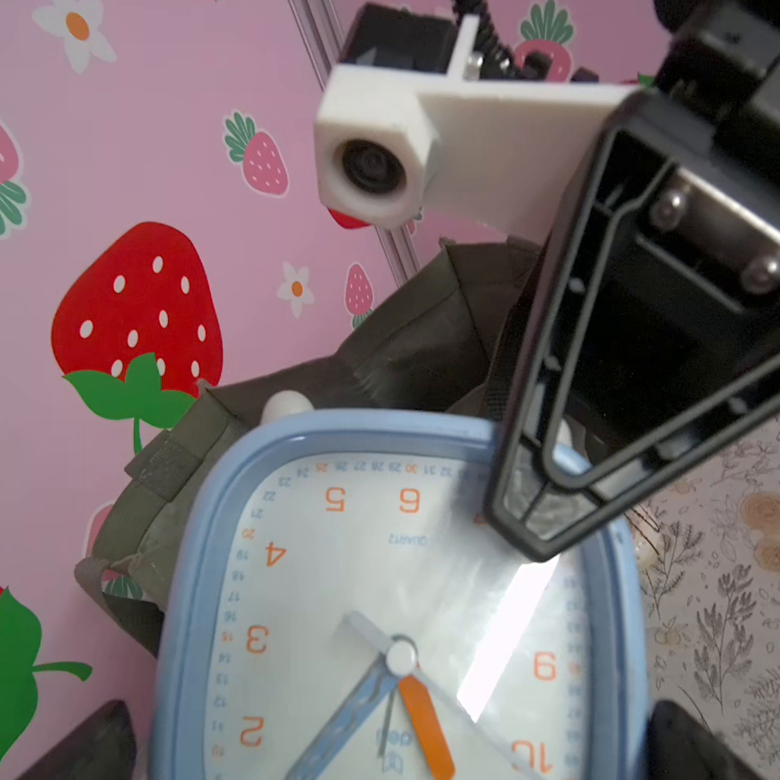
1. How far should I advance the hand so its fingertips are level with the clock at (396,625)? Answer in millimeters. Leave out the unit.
16
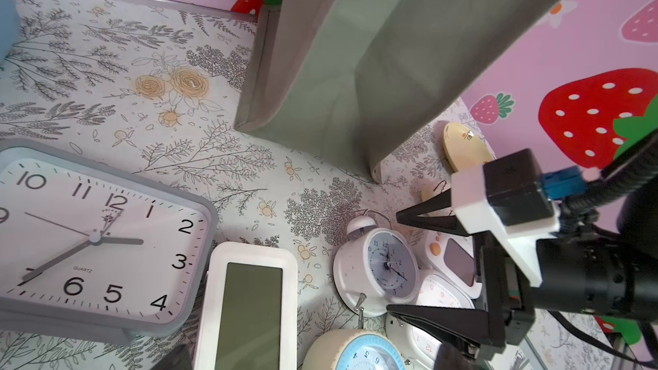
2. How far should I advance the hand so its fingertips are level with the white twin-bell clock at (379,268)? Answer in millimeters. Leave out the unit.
154
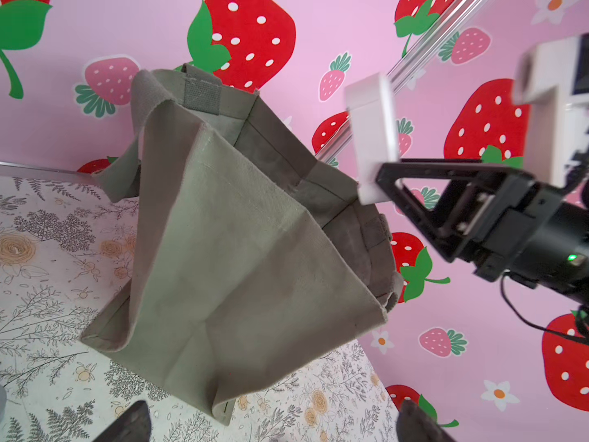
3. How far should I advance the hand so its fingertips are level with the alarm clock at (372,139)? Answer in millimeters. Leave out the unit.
163
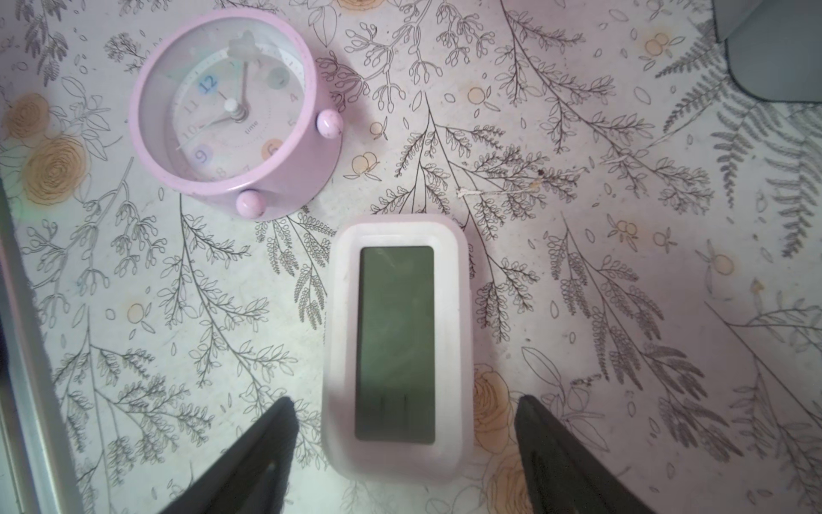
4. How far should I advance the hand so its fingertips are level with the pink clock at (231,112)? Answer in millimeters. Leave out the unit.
76
